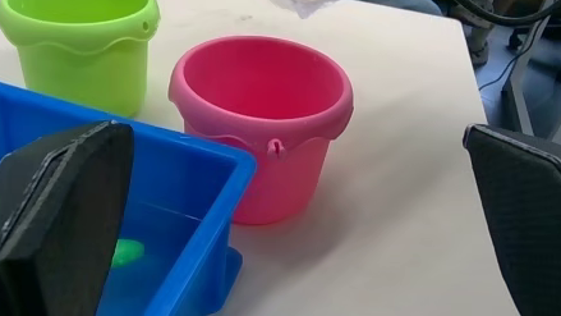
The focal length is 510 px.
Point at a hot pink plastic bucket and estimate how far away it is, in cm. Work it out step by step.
Pixel: (268, 97)
Endpoints: (230, 37), (313, 191)
Size in the image = √((313 - 230)² + (191 - 37)²) = 175 px
Physical size ≈ 12.5 cm
Depth = focal length × physical size / size in the image = 510 × 12.5 / 175 = 36.4 cm
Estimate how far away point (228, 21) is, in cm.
61.2
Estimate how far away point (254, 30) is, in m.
0.595
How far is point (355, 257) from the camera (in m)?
0.328
